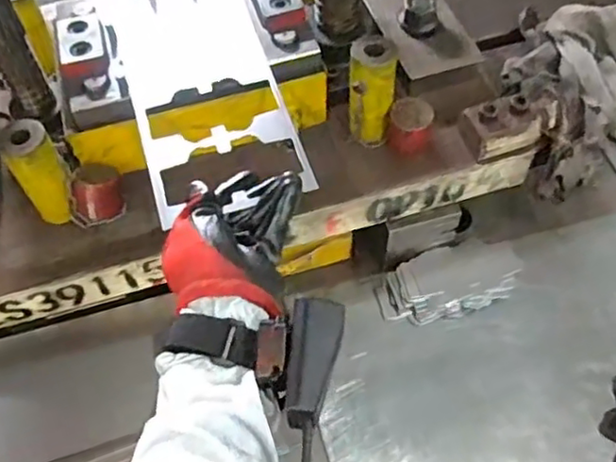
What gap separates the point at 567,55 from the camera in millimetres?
804

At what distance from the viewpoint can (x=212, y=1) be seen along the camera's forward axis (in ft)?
2.020

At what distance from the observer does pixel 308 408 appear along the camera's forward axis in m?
0.341

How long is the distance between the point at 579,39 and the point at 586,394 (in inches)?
17.22

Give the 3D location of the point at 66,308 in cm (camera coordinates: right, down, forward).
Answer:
(-22.0, 7.1, 58.2)

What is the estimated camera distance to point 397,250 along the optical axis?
66.3 centimetres

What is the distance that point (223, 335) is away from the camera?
1.206 ft

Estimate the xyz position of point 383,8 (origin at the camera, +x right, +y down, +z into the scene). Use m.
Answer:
(0.080, -0.236, 0.687)

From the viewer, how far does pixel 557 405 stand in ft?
2.010

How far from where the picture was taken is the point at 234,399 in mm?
341

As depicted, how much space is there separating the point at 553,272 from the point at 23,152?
1.754 ft

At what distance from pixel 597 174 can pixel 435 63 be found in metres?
0.252

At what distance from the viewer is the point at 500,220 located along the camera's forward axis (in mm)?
728

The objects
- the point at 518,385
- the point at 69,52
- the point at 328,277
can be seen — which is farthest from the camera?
the point at 328,277

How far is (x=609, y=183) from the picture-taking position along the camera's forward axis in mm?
746

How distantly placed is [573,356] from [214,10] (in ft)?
1.590

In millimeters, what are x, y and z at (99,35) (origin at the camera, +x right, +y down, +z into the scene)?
(-188, -176, 579)

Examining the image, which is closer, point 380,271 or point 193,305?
point 193,305

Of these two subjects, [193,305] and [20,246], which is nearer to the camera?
[193,305]

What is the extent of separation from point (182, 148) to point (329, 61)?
0.635 ft

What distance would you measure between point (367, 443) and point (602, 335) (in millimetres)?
264

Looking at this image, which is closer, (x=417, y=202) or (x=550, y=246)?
(x=417, y=202)

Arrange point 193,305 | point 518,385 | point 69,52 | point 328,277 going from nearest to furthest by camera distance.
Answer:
1. point 193,305
2. point 69,52
3. point 518,385
4. point 328,277
